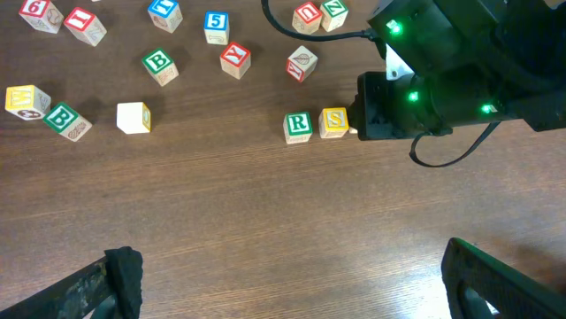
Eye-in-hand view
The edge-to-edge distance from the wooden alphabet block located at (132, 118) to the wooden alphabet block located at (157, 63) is 0.040 metres.
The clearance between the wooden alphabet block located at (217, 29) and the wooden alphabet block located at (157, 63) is 0.059 metres.
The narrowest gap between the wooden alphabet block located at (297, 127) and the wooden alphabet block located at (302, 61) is 0.058 metres.
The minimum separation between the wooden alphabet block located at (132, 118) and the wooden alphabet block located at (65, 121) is 0.041 metres.
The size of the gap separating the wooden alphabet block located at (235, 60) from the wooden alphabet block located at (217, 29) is 0.021 metres.
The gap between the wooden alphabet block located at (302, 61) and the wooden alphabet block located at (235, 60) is 0.050 metres.
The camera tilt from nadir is 16°.
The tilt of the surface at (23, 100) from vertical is 86°.
